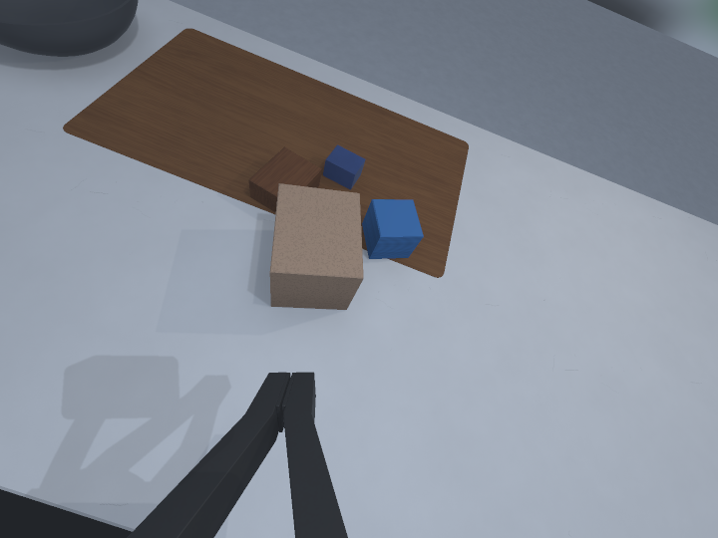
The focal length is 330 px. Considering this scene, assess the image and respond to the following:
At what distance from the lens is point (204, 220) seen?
332 mm

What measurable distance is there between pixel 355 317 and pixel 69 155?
33.0 centimetres

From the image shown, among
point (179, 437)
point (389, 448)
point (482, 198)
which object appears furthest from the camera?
point (482, 198)

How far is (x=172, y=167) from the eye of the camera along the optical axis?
351 millimetres

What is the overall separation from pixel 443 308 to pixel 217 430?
0.233 m

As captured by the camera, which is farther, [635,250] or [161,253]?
[635,250]

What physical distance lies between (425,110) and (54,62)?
18.47 inches

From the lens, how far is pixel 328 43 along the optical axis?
2.047m

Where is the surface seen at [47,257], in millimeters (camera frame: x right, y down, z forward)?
(-267, -10, 282)

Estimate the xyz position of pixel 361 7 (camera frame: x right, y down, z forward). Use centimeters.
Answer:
(1.8, -186.3, 234.2)

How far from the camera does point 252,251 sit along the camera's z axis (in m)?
0.328

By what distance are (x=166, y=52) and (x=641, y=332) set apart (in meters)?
0.691

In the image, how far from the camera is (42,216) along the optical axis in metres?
0.297

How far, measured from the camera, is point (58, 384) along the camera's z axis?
24.3 cm

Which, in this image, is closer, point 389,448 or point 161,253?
point 389,448

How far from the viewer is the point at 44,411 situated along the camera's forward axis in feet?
0.769

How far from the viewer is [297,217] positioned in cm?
27.0

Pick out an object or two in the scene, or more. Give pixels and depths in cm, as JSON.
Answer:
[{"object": "box", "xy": [316, 248], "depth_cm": 26.1}, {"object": "cube", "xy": [391, 228], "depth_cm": 32.1}, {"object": "bowl", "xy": [64, 33], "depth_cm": 33.5}, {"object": "block", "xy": [284, 173], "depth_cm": 34.4}]
